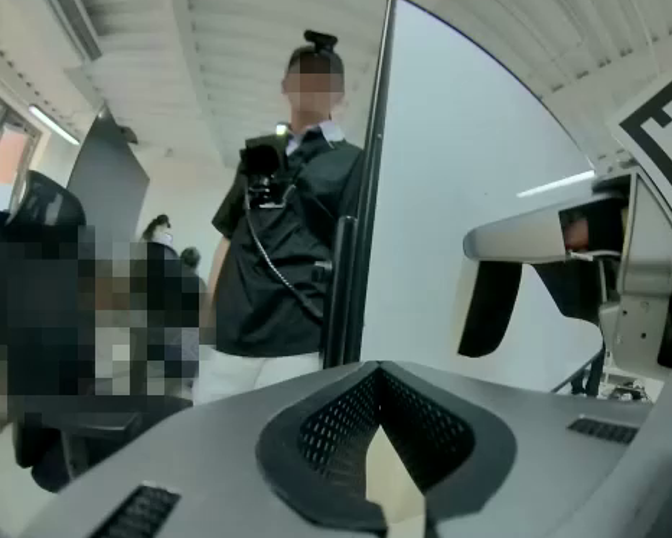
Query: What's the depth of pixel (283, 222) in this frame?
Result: 50 centimetres
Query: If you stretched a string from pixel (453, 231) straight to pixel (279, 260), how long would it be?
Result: 36 centimetres
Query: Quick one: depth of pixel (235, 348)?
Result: 51 centimetres
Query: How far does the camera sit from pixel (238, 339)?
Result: 51 centimetres
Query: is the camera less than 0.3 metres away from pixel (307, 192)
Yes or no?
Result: no
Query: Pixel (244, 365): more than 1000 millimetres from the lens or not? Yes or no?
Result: no
